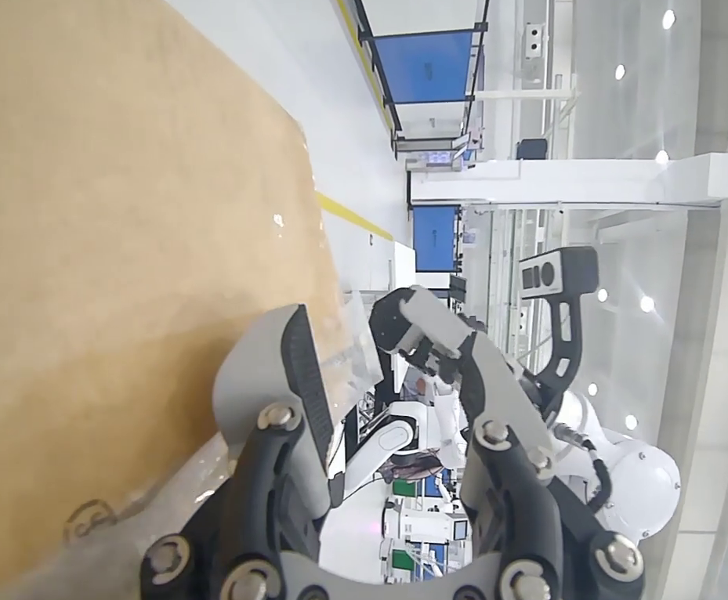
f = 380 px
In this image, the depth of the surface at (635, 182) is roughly 483.1 cm.
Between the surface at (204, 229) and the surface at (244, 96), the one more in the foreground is the surface at (204, 229).
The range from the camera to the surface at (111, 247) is 8.2 cm.
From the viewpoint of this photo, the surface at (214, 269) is 11.4 cm away.
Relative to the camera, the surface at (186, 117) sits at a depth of 10.8 cm.
